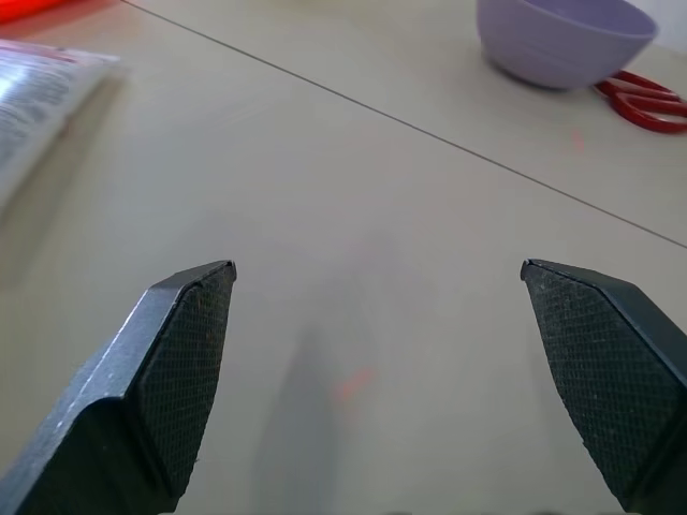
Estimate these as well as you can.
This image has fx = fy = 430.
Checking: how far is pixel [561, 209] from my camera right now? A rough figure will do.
Estimated at 23cm.
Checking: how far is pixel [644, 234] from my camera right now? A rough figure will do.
Estimated at 24cm.
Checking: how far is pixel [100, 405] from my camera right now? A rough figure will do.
Estimated at 5cm.
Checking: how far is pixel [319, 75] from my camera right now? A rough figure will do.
Estimated at 29cm.
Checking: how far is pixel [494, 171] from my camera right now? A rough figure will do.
Estimated at 25cm.
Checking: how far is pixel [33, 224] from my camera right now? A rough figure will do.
Estimated at 15cm.
